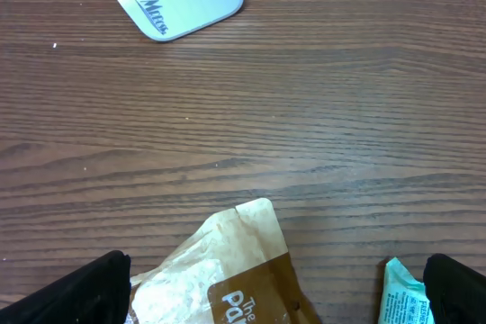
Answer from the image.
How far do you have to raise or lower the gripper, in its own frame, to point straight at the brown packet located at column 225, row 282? down by 8.1 centimeters
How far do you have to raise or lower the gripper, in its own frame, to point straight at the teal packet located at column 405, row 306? down by 8.4 centimeters
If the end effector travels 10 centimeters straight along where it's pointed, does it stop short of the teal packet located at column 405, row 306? no
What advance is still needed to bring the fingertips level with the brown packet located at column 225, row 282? roughly 6.9 centimeters
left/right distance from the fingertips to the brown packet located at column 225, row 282 left by 4.0 centimeters
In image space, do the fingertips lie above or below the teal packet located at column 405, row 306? above
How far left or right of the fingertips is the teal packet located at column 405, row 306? right by 7.4 centimeters
